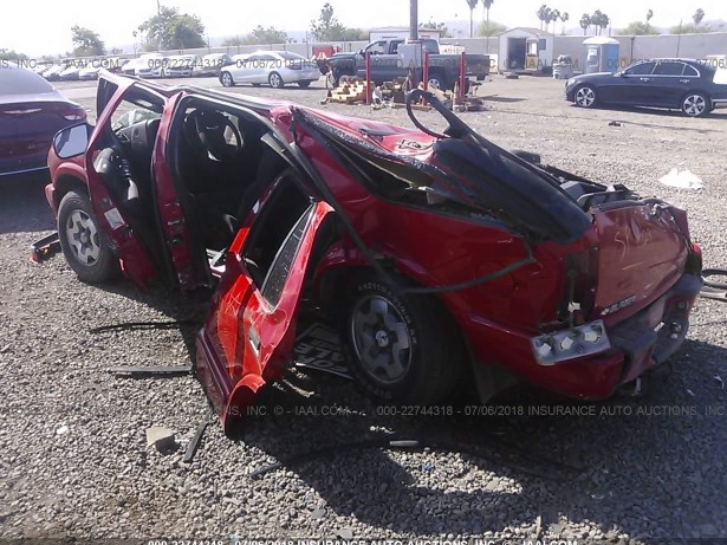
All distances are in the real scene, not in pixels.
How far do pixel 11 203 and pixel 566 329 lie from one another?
771cm

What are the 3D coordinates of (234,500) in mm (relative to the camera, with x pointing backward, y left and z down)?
(-3029, 573, 1014)

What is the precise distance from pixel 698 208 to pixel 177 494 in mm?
6725

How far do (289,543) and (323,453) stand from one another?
0.60 m

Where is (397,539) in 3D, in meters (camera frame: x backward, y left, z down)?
(-2.77, -0.14, 1.09)

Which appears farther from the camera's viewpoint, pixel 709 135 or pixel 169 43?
pixel 169 43

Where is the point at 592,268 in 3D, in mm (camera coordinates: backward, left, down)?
(-3041, -1029, -16)

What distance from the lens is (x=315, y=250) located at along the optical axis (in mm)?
3252

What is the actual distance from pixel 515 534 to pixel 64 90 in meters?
34.6

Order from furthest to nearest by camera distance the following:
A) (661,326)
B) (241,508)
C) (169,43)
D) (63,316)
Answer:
1. (169,43)
2. (63,316)
3. (661,326)
4. (241,508)

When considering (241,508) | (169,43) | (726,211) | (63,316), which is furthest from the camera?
(169,43)

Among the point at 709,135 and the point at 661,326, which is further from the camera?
the point at 709,135

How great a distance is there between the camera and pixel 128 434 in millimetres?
3522

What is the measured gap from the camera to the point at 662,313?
3638 mm

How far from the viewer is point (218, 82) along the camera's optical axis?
33.4 metres

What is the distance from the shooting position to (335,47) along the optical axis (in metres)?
43.3

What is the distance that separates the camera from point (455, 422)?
3.56 meters

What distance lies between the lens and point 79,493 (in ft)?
10.1

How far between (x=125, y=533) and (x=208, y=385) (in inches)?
40.3

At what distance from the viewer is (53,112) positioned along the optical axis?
329 inches

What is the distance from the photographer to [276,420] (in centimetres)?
363

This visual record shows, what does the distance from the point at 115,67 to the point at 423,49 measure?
29298mm

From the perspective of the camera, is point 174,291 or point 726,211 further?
point 726,211
